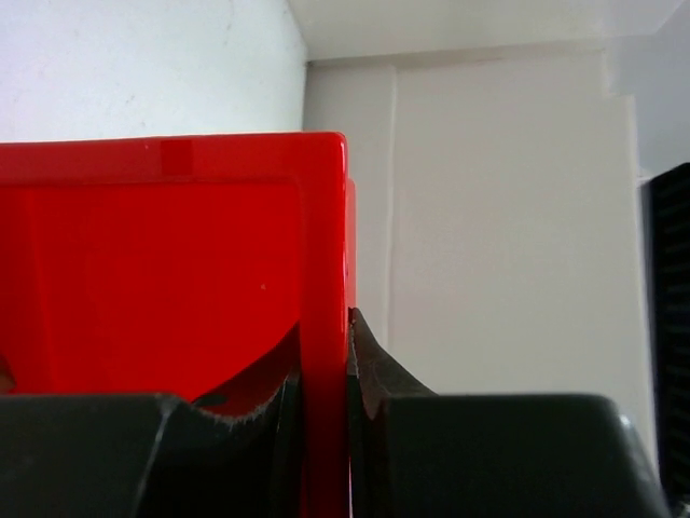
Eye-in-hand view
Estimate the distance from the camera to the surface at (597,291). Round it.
Close to 0.64 metres.

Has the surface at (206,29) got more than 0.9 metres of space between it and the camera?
no

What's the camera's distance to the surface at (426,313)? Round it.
Close to 0.68 metres.

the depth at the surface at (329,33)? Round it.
Depth: 0.66 metres.

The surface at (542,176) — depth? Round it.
Close to 0.67 metres.

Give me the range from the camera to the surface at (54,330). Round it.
I'd estimate 0.16 metres.

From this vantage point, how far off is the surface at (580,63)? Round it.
Estimated at 0.68 metres.

